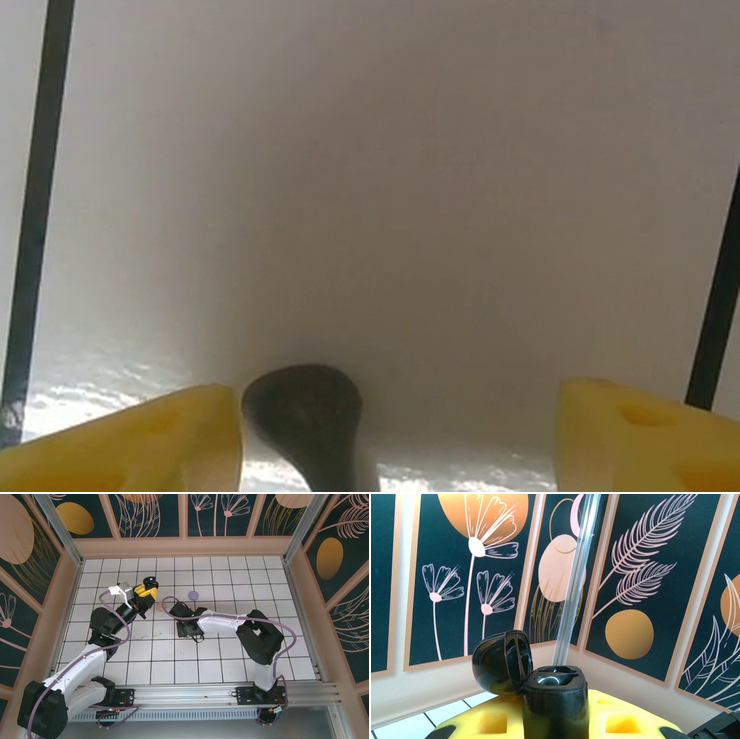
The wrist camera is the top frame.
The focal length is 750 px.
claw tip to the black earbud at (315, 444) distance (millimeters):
16
